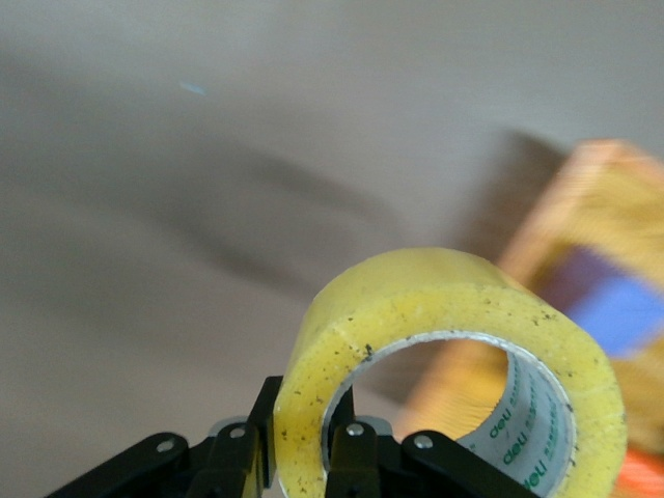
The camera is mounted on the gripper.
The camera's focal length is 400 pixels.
- point (476, 330) camera range: 11.9 cm.
- camera depth of point (256, 298): 38.3 cm.
- direct distance point (168, 29)–the tape located at (446, 311): 33.0 cm.
- depth reading for the tape located at (446, 311): 11.8 cm.
- estimated depth of point (590, 403): 12.1 cm.
- farther from camera (point (166, 154) vs point (378, 294)): Point (166, 154).
- 3D dist point (378, 294) to point (256, 298): 27.7 cm.
